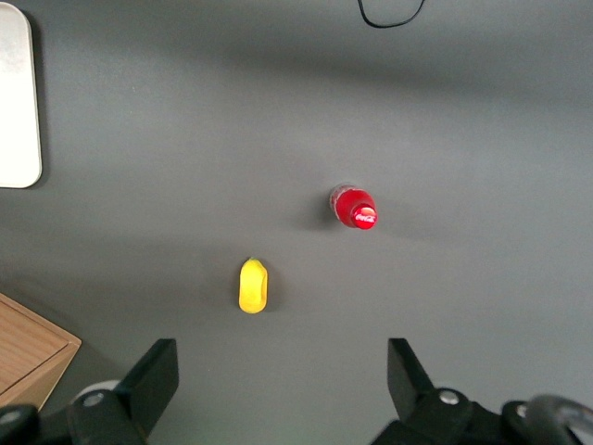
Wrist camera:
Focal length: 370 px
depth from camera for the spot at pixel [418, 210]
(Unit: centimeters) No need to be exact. 61 centimeters
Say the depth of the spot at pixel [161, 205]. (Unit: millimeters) 584 millimeters
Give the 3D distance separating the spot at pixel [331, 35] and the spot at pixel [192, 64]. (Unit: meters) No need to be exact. 0.21 meters
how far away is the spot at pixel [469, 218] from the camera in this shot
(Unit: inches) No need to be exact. 24 inches
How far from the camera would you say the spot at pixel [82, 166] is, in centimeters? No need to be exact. 57 centimeters
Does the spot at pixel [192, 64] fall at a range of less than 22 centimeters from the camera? no
